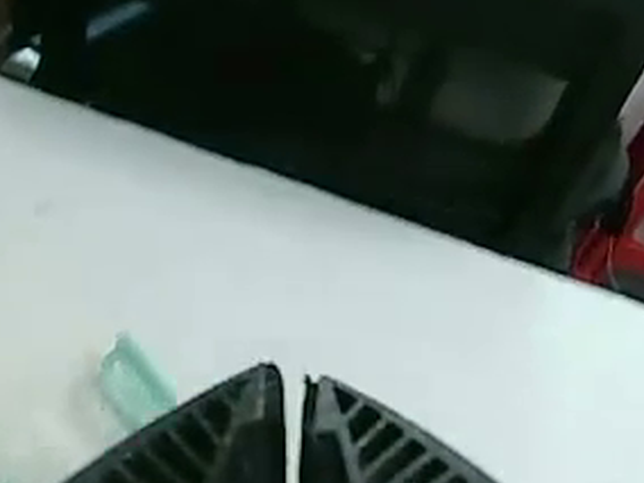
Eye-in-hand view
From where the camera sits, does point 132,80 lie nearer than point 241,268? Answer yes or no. No
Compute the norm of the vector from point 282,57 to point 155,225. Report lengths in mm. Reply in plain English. The vector from point 282,57 to point 155,225 has a length of 237 mm.
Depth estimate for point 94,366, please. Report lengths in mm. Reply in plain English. From where the picture was taken, point 94,366 is about 469 mm away.
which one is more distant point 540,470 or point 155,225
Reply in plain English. Of the two, point 540,470 and point 155,225, the farther is point 155,225.
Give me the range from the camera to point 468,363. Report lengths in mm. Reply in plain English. From the lens, point 468,363 is about 548 mm away.
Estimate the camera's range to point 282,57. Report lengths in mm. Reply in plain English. Relative to the camera, point 282,57 sits at a depth of 764 mm.
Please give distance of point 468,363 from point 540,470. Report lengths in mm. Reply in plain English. The estimated distance from point 540,470 to point 468,363 is 75 mm.
